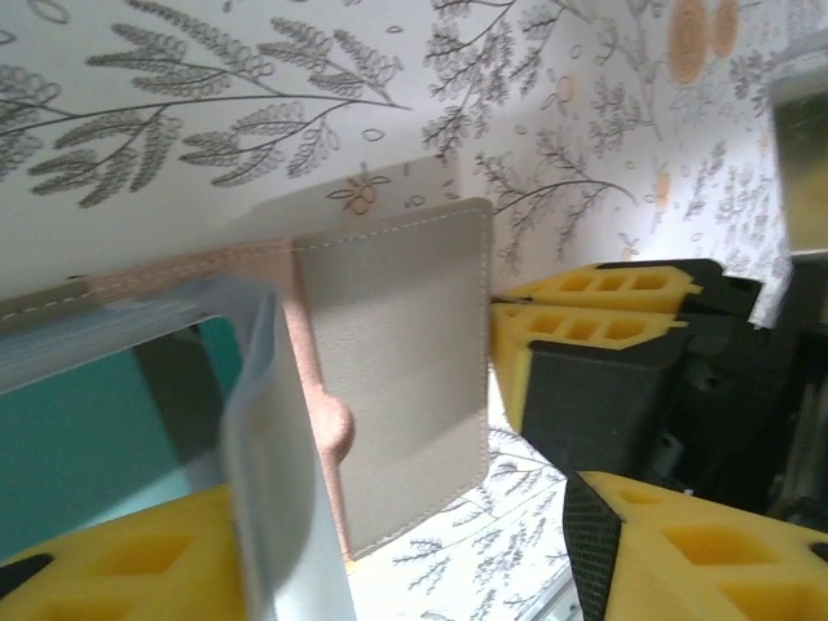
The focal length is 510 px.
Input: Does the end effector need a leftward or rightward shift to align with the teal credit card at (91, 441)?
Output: From what I can see, left.
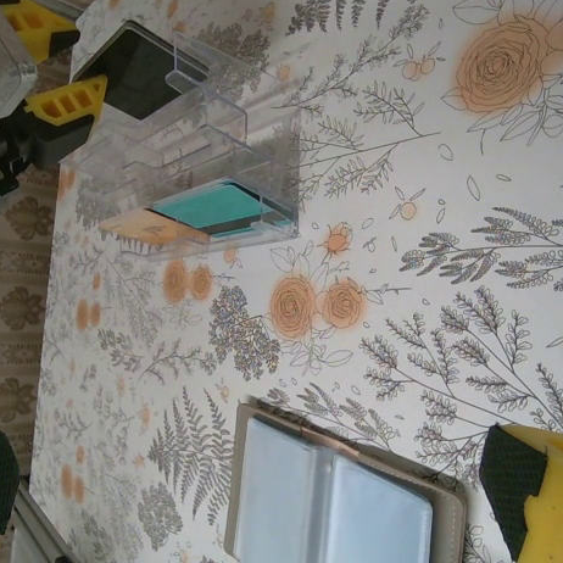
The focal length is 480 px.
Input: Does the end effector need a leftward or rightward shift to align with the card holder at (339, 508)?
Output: From what I can see, right.
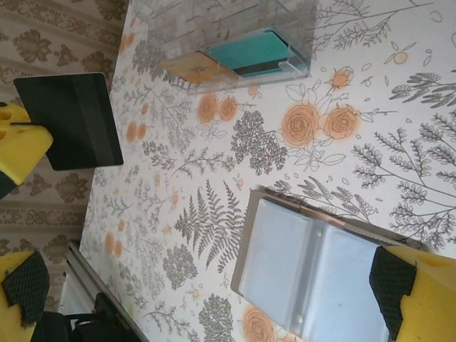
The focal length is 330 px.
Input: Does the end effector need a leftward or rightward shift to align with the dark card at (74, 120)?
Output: From what I can see, left.
